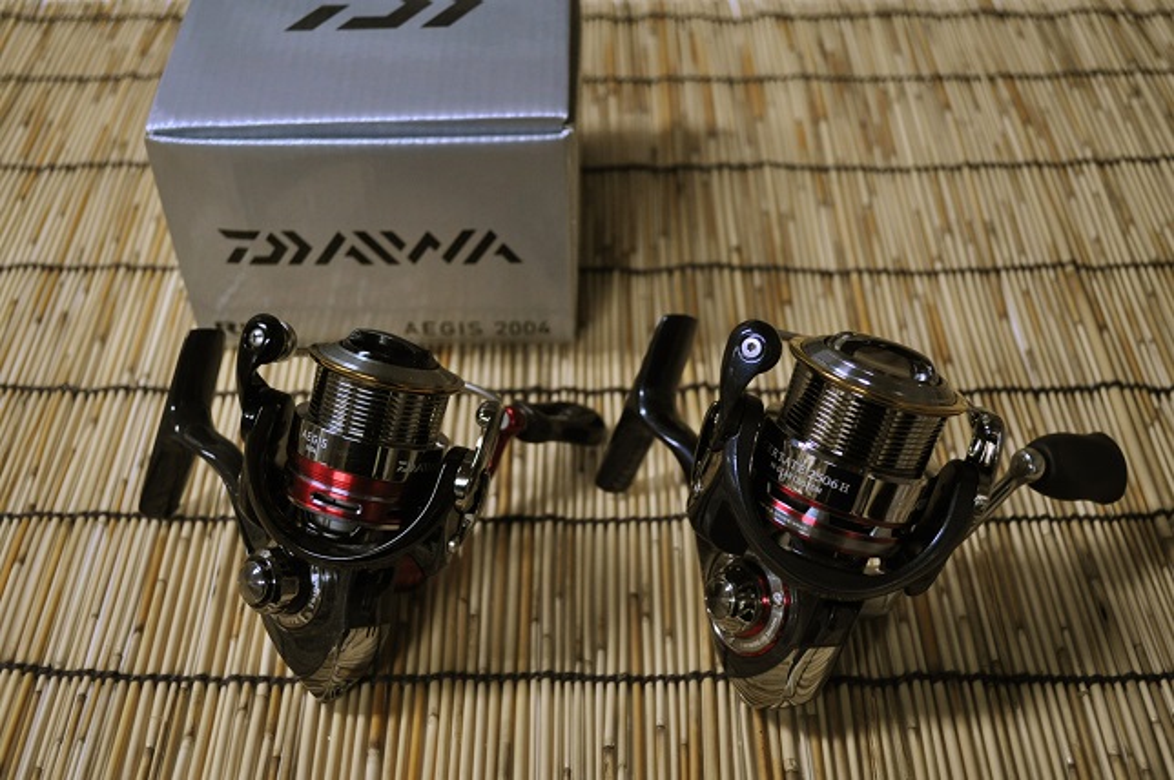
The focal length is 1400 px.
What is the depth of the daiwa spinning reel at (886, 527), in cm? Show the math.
Opposite edges: (732, 683), (1114, 439)
Actual size ~ 13.1 cm
Size in the image = sqrt((1114 - 732)**2 + (683 - 439)**2) = 453 px
Depth = focal length * actual size / size in the image = 1400 * 13.1 / 453 = 40.5 cm
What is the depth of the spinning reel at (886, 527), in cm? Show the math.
Opposite edges: (731, 685), (1110, 438)
Actual size ~ 13.1 cm
Size in the image = sqrt((1110 - 731)**2 + (685 - 438)**2) = 452 px
Depth = focal length * actual size / size in the image = 1400 * 13.1 / 452 = 40.6 cm
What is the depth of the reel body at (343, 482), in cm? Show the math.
Opposite edges: (311, 694), (596, 411)
Actual size ~ 11.8 cm
Size in the image = sqrt((596 - 311)**2 + (694 - 411)**2) = 402 px
Depth = focal length * actual size / size in the image = 1400 * 11.8 / 402 = 41.1 cm
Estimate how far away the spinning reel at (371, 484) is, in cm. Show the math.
Opposite edges: (303, 687), (588, 408)
Actual size ~ 11.7 cm
Size in the image = sqrt((588 - 303)**2 + (687 - 408)**2) = 399 px
Depth = focal length * actual size / size in the image = 1400 * 11.7 / 399 = 41.1 cm
